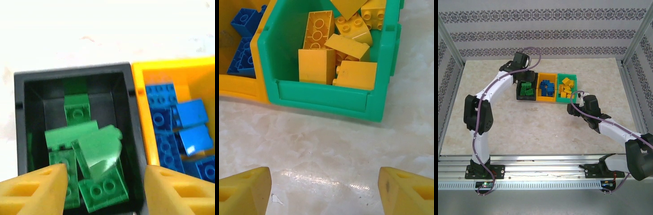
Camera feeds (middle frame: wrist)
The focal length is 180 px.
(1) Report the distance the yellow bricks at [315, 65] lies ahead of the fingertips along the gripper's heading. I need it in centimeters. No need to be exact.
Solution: 12 cm or so.
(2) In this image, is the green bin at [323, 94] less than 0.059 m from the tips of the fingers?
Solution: no
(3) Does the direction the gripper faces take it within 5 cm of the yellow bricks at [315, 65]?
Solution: yes
